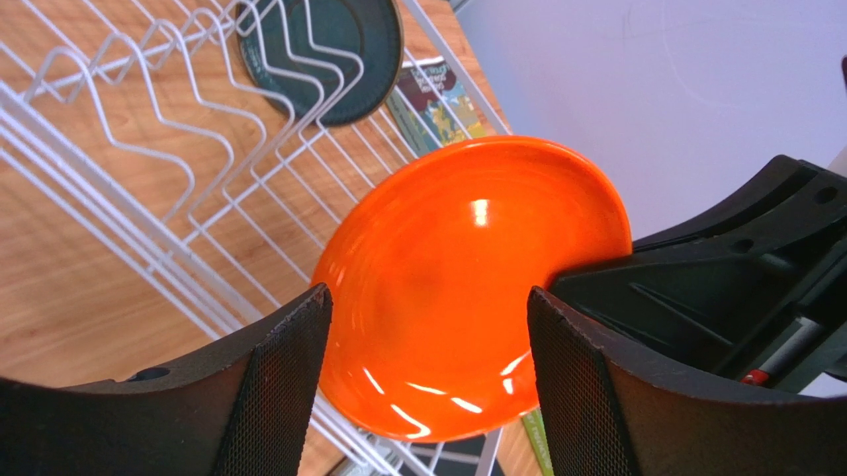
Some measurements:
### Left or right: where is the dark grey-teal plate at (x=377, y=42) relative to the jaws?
Confirmed: left.

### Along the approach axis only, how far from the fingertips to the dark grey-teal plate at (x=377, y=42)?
That'd be 10.0in.

